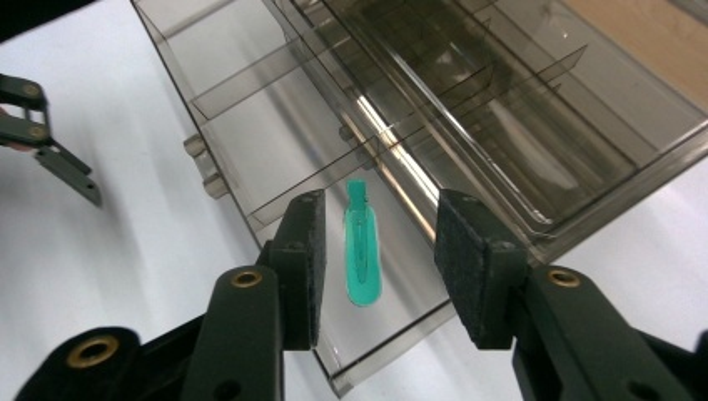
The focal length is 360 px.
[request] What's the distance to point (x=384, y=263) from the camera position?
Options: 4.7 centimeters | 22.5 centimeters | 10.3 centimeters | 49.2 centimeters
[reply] 22.5 centimeters
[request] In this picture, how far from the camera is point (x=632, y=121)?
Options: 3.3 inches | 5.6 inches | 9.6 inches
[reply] 9.6 inches
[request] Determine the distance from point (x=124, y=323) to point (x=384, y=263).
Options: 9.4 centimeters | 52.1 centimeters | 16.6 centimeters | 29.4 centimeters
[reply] 16.6 centimeters
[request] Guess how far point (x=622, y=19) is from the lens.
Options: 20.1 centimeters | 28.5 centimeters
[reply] 28.5 centimeters
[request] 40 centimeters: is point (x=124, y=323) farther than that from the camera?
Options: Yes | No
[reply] No
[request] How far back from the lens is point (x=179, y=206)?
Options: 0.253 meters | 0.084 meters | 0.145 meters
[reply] 0.253 meters
